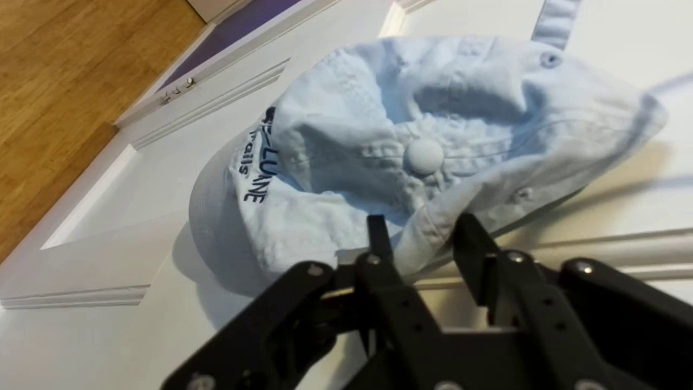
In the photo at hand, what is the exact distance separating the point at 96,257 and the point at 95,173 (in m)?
0.458

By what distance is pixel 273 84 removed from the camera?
58.3 cm

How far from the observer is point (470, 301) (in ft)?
0.635

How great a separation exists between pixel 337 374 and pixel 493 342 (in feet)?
0.444

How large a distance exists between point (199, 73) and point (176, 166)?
1.109 ft

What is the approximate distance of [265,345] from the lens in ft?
0.294

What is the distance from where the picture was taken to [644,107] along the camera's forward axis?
0.156m

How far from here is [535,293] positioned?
0.101 metres

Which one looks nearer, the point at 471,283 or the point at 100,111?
the point at 471,283

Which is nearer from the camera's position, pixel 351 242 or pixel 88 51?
pixel 351 242

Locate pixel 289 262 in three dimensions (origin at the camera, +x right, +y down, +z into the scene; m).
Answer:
(-0.027, 0.030, 0.181)

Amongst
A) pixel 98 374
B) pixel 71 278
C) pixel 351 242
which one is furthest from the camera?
pixel 71 278

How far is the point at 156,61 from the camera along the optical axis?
1.211 m

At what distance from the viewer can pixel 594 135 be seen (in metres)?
0.148

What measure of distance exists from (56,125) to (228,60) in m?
0.508

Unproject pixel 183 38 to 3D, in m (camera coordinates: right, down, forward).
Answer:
(-0.537, -0.515, 1.290)

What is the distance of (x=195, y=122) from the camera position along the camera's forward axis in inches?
28.77

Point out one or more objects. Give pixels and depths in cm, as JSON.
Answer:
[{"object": "strap", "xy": [556, 24], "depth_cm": 18.5}, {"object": "cap", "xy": [346, 147], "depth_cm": 18.8}, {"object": "brim", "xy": [216, 227], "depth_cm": 25.2}]
